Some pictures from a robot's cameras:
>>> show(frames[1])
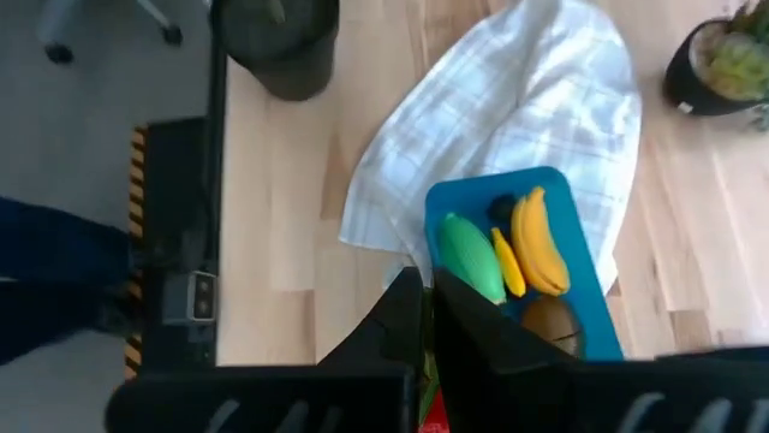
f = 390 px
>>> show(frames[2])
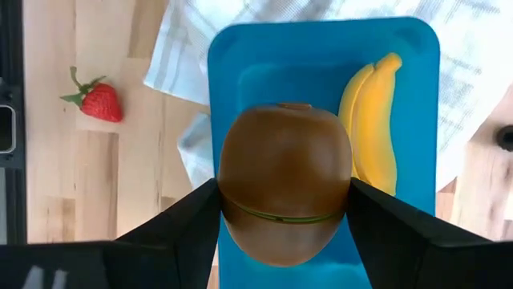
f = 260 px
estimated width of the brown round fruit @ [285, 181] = 47 mm.
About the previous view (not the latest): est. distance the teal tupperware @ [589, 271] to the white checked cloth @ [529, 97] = 198 mm.
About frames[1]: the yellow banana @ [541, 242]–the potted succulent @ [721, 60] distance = 260 mm.
